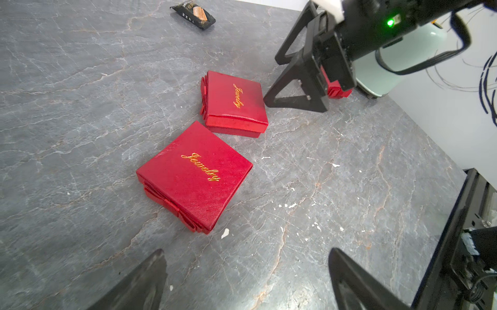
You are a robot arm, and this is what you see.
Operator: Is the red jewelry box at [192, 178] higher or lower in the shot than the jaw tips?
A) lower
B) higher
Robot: B
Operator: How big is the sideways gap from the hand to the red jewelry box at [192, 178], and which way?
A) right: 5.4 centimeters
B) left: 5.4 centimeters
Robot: B
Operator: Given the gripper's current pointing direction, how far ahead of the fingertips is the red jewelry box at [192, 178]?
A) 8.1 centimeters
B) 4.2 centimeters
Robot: A
